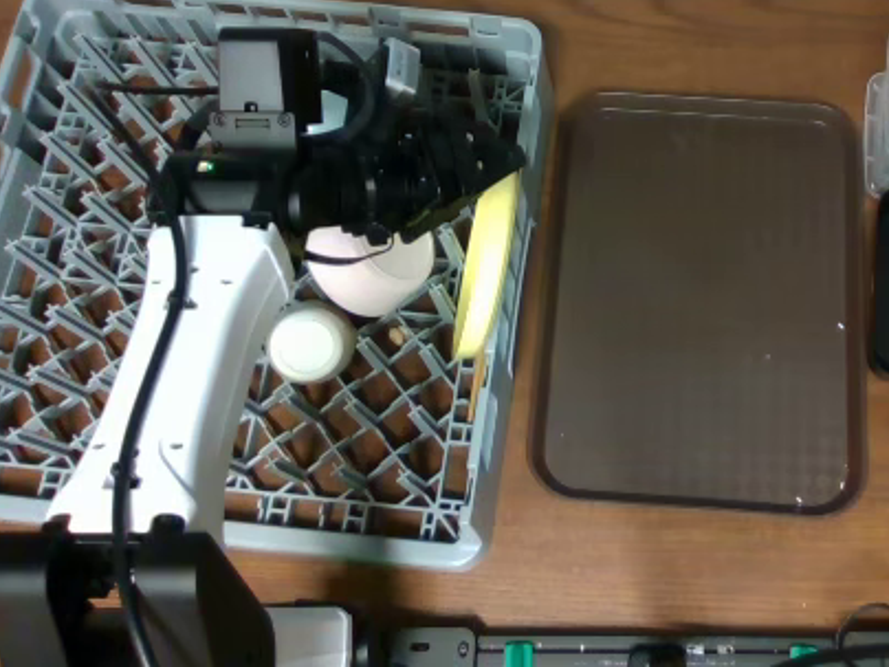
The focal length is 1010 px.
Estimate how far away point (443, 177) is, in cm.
66.6
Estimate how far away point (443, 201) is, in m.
0.687
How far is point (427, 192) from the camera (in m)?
0.668
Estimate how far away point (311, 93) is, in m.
0.626
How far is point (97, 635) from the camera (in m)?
0.448
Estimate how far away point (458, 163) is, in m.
0.676
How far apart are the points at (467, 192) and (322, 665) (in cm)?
32.2
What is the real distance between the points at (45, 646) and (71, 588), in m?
0.046
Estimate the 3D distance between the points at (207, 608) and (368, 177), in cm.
31.6
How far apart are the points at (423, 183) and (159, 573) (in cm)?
32.7
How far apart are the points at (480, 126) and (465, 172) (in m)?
0.050
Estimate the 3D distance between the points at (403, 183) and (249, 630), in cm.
31.1
